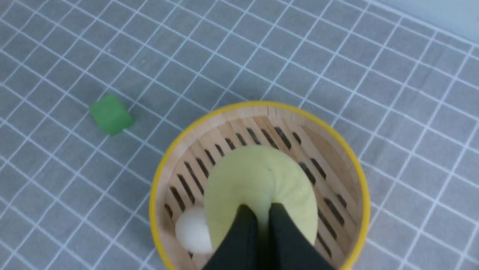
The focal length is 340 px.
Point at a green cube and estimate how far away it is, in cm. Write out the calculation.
Pixel: (109, 111)
Edges: (100, 99), (120, 131)
Size in pixels = √((120 − 100)² + (131 − 99)²) = 38 px
Real size ≈ 4.8 cm
Distance from the camera = focal length × real size ÷ size in pixels = 340 × 4.8 ÷ 38 = 42.9 cm
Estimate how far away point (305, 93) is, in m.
0.455
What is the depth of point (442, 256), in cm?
37.7
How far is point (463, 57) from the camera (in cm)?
45.3
